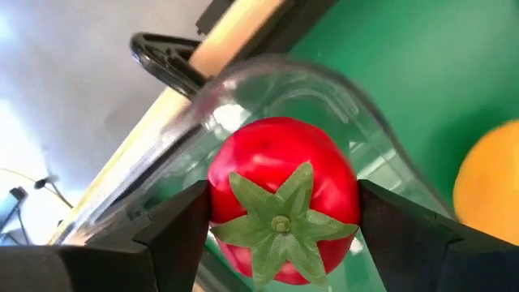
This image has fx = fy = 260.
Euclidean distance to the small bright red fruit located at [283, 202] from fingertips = 0.02 m.
